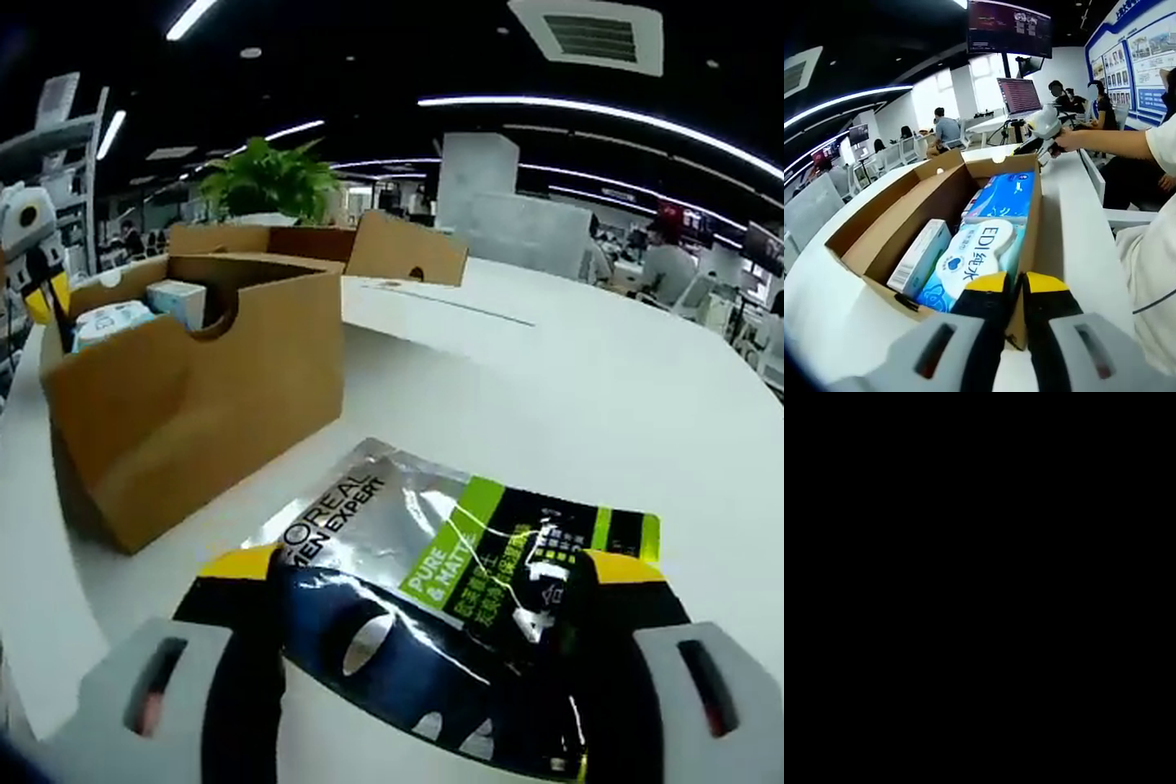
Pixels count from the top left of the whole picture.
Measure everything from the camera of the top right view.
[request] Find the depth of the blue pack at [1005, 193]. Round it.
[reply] Around 0.27m
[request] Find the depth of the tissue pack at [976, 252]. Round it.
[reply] Around 0.17m
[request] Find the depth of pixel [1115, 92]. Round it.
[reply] Around 1.84m
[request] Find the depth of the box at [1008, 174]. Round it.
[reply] Around 0.32m
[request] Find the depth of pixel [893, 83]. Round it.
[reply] Around 3.92m
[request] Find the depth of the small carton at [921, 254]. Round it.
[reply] Around 0.19m
